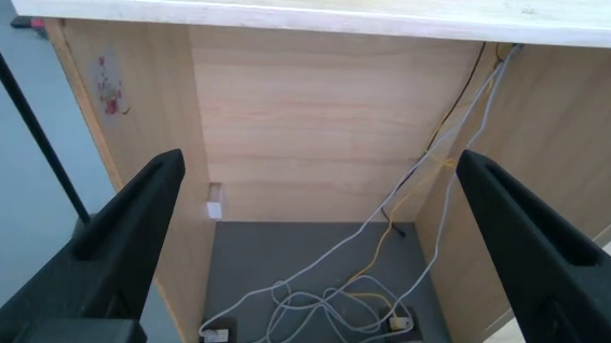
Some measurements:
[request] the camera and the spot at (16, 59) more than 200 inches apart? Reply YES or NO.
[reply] NO
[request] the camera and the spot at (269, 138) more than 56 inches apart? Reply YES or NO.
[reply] NO
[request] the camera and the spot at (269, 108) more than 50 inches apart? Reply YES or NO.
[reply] NO
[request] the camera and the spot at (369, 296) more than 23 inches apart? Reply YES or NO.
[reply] YES
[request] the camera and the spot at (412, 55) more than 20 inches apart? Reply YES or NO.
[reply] YES
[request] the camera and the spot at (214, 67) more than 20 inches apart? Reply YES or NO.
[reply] YES
